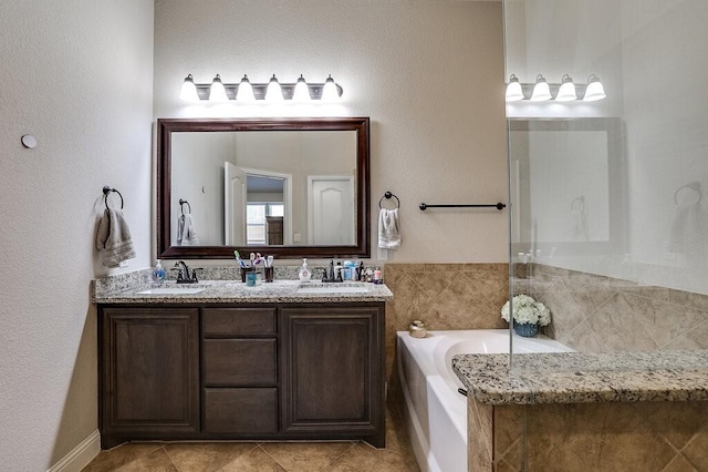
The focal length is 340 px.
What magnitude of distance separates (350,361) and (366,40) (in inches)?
87.5

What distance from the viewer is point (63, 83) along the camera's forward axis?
1.70 meters

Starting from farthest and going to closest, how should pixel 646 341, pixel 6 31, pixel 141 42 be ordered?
pixel 141 42, pixel 6 31, pixel 646 341

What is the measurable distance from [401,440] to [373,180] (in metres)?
1.69

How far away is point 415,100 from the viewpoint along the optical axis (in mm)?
2531

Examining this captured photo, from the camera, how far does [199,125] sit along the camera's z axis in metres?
2.51

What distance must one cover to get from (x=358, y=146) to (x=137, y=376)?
6.51 feet

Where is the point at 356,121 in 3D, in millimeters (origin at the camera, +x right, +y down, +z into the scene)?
(20, -827, 2490)

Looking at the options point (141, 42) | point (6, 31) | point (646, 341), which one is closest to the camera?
point (646, 341)

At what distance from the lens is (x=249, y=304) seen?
195 cm

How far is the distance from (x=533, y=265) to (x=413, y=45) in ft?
6.83

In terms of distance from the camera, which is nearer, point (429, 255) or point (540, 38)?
point (540, 38)

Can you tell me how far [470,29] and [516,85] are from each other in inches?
69.7

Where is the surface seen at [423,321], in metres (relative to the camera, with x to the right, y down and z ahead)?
(0.50, 0.62, 2.51)

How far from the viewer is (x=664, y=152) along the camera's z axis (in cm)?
120

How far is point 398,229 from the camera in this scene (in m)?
2.46

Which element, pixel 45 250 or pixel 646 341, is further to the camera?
pixel 45 250

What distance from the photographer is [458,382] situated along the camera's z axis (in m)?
2.01

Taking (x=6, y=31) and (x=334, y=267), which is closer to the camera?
(x=6, y=31)

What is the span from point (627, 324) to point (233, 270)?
88.2 inches

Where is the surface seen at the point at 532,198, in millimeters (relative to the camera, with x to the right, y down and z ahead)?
(545, -113, 1052)

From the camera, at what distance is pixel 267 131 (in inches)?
99.7

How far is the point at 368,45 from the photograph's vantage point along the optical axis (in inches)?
99.6
